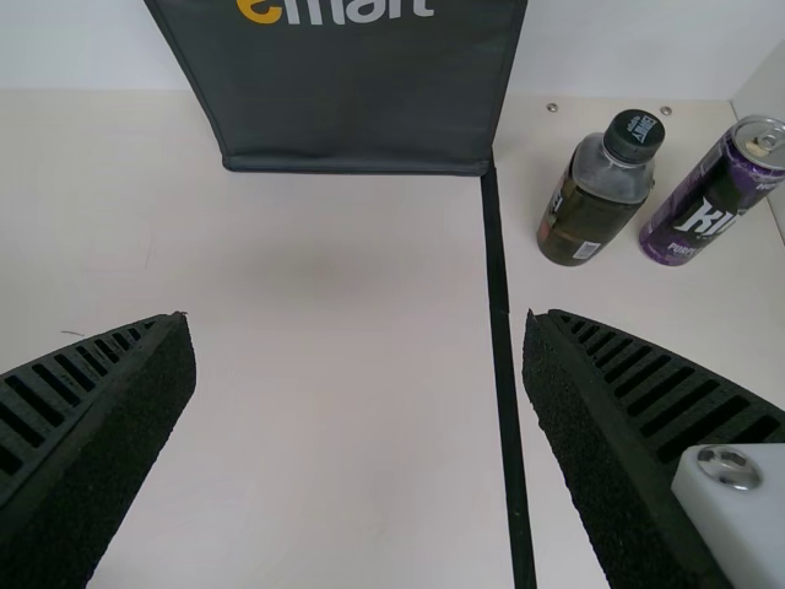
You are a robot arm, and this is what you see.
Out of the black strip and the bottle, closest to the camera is the bottle.
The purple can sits 0.40m from the camera.
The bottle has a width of 0.07m.
